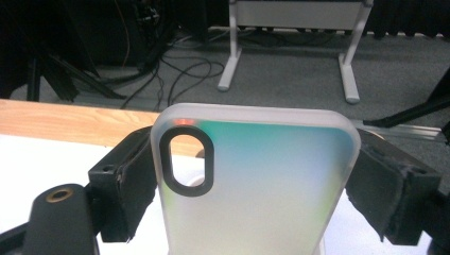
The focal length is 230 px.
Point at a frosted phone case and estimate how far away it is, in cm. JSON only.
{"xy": [281, 151], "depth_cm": 7.3}
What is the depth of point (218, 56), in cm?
170.1
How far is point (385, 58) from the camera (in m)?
1.579
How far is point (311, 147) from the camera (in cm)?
7.2
